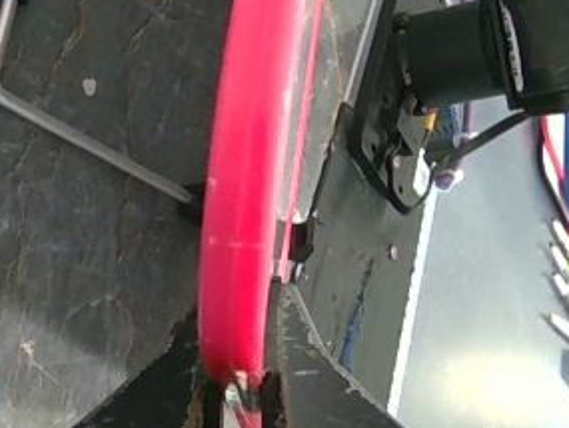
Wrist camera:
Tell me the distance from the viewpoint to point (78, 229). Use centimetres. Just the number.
27.8
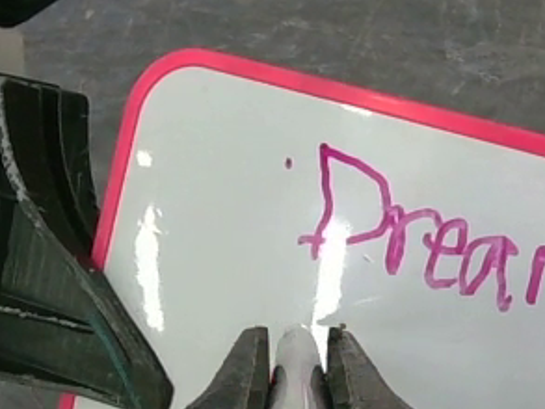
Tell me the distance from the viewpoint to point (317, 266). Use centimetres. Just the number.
22.3
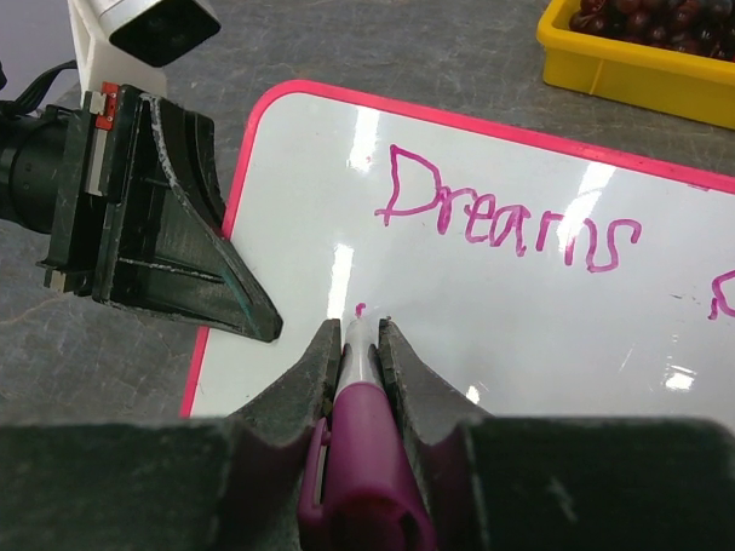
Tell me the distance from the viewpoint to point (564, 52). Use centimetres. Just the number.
42.0
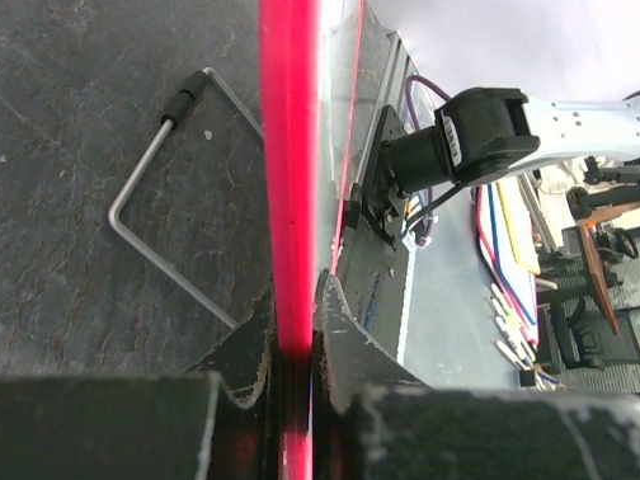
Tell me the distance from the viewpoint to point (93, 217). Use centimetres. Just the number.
23.3
